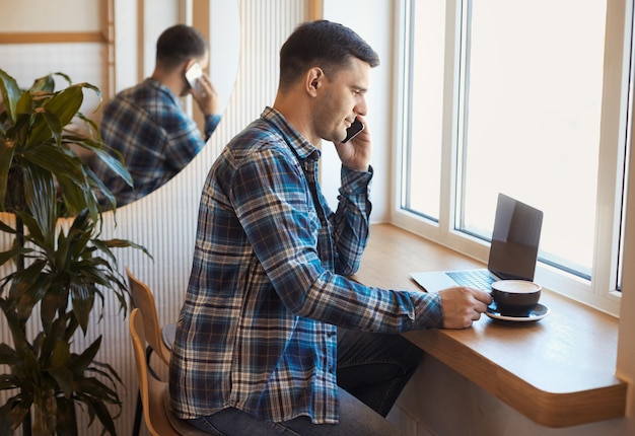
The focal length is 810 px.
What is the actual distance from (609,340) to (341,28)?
90cm

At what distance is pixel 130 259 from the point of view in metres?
2.75

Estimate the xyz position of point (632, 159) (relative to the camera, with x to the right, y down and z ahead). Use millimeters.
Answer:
(552, -102, 1428)

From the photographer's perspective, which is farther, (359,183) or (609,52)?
(359,183)

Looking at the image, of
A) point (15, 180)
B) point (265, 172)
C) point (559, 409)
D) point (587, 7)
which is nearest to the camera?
point (559, 409)

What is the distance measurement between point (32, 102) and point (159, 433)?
98cm

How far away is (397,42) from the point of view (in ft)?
9.53

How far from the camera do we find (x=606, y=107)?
1842mm

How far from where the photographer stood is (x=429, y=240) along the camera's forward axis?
2715 mm

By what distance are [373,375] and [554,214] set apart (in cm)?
64

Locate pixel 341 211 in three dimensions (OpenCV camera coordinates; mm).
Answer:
(65, -18, 2219)

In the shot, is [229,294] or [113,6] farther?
[113,6]

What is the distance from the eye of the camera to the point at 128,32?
264 centimetres

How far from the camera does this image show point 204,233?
174 centimetres

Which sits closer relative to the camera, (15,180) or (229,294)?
(229,294)

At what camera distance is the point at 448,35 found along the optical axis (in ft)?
8.31

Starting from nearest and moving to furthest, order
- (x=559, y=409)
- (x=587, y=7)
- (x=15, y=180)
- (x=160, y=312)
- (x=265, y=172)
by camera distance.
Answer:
(x=559, y=409) < (x=265, y=172) < (x=587, y=7) < (x=15, y=180) < (x=160, y=312)

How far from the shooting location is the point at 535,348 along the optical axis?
1619 mm

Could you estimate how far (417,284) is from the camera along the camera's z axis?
6.96 ft

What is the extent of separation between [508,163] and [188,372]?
1141 millimetres

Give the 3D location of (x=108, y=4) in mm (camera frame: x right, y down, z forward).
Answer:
(-676, -689, 2627)

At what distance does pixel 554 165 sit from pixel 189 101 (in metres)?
1.23

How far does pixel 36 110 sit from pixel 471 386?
134 cm
